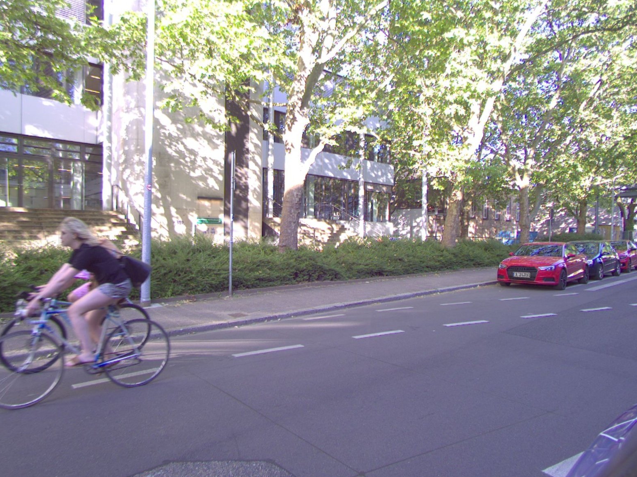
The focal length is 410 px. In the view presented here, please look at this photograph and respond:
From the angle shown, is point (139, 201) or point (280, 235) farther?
point (139, 201)

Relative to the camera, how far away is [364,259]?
1302 centimetres

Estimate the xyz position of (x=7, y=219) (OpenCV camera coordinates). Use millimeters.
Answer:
(-10055, -580, 12404)

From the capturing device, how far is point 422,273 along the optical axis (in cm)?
1491

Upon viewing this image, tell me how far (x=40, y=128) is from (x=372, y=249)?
15.3 meters

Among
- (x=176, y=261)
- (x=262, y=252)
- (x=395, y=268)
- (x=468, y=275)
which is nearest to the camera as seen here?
(x=176, y=261)

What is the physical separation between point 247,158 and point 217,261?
1029cm

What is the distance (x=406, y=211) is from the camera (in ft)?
148

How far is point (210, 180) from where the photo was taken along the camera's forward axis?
58.3 ft

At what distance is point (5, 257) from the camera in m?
7.14

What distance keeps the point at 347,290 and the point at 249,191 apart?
10071 millimetres

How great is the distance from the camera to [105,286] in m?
3.91

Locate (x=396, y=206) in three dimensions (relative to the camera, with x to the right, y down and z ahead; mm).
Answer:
(7896, -3223, 42557)

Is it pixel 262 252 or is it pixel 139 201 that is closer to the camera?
pixel 262 252

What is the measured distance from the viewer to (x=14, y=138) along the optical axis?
1699cm

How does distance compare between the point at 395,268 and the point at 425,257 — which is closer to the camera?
the point at 395,268

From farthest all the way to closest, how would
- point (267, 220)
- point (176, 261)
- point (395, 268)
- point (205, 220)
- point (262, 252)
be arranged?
point (267, 220) > point (205, 220) > point (395, 268) > point (262, 252) > point (176, 261)

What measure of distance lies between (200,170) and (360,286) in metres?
9.72

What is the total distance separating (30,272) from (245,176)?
12.4 m

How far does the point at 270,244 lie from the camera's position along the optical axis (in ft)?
41.2

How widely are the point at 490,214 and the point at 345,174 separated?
30.9m

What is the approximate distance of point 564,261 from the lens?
41.9 feet

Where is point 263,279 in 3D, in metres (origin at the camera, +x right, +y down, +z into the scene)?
(-1.39, 0.99, 10.21)
